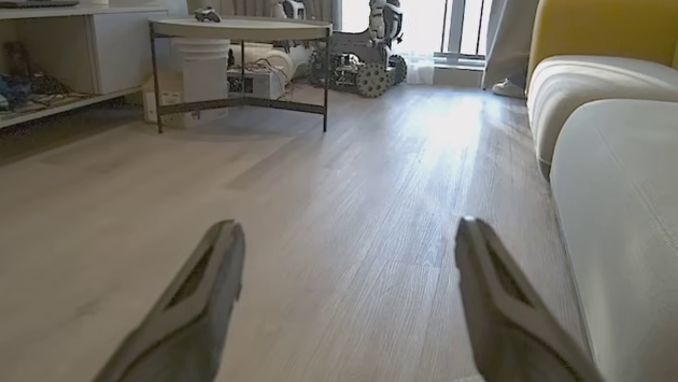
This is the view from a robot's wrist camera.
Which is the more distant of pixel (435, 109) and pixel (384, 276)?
pixel (435, 109)
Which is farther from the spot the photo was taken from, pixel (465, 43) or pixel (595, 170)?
pixel (465, 43)
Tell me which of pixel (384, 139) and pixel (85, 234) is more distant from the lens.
pixel (384, 139)
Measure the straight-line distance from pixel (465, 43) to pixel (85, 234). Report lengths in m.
2.92
